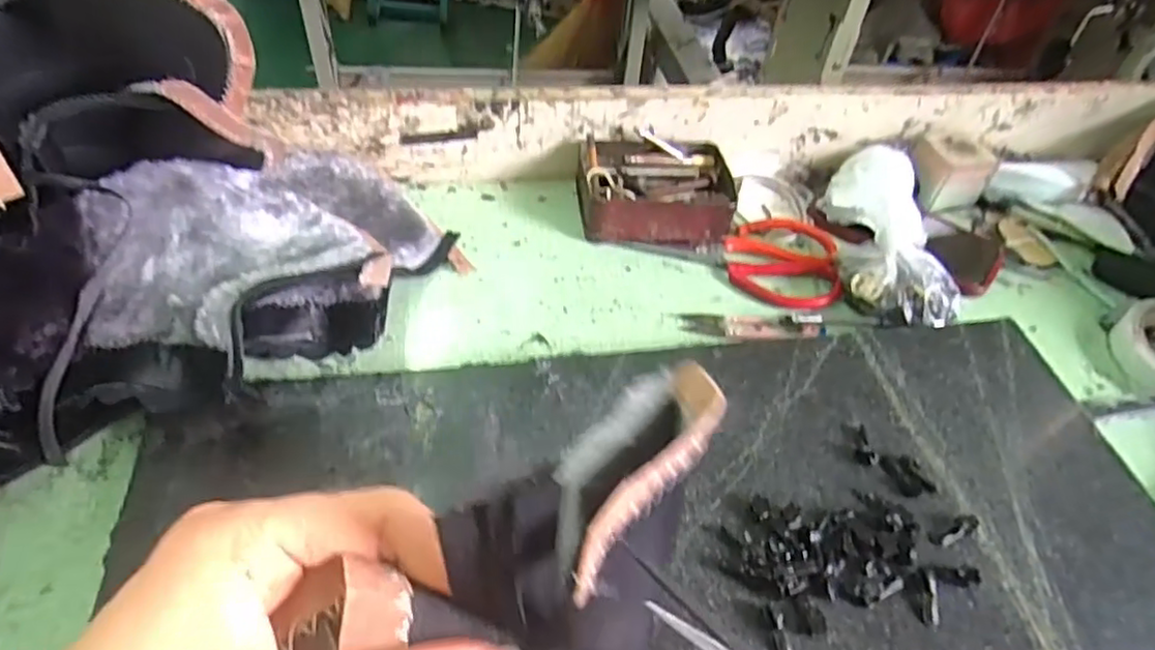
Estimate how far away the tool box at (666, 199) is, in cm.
58.3
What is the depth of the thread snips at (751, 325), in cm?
50.8
